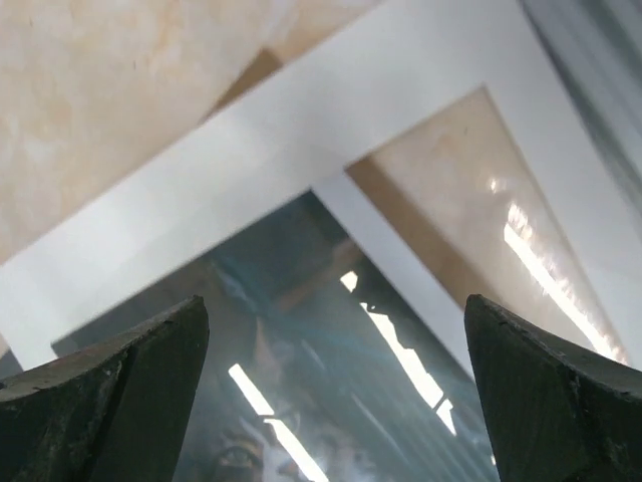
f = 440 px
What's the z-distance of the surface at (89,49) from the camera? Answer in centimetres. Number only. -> 20.8
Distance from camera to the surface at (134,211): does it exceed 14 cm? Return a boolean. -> true
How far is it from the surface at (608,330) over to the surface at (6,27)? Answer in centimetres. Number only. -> 30.9
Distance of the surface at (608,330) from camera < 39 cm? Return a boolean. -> true
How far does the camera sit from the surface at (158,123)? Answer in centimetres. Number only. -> 20.6
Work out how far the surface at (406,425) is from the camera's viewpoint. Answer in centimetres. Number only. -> 20.1
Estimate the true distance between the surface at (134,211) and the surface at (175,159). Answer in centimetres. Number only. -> 3.4
